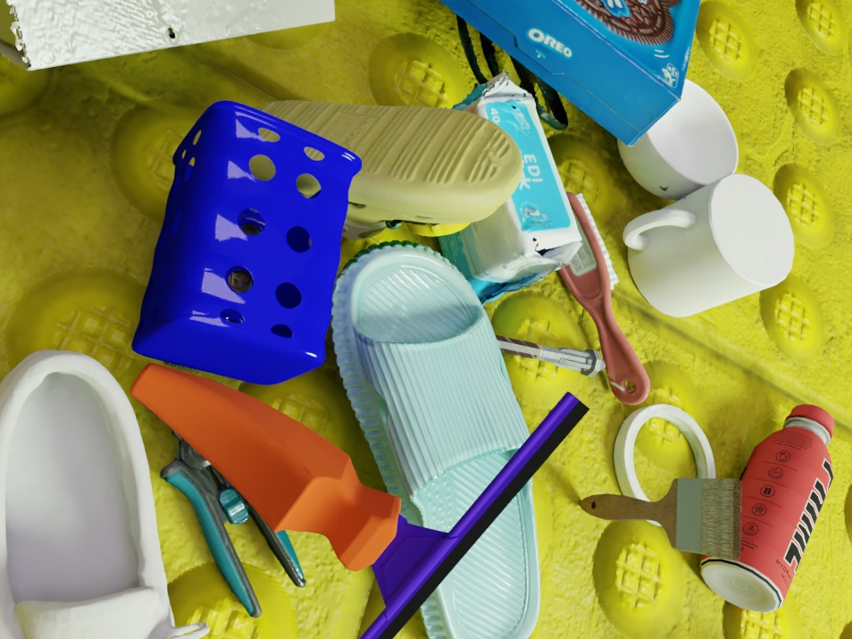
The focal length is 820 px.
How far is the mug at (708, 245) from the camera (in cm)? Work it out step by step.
Opposite edges: (635, 284), (787, 214)
Real span ≈ 13.3 cm
Span in pixels = √((787 - 635)² + (284 - 214)²) = 167 px
Depth = focal length × real span / span in pixels = 820 × 13.3 / 167 = 65.3 cm
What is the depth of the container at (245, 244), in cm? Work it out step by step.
Opposite edges: (281, 119), (222, 376)
Real span ≈ 13.6 cm
Span in pixels = √((281 - 222)² + (376 - 119)²) = 264 px
Depth = focal length × real span / span in pixels = 820 × 13.6 / 264 = 42.2 cm
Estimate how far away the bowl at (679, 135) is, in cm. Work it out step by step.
Opposite edges: (639, 184), (722, 109)
Real span ≈ 9.5 cm
Span in pixels = √((722 - 639)² + (184 - 109)²) = 112 px
Depth = focal length × real span / span in pixels = 820 × 9.5 / 112 = 69.6 cm
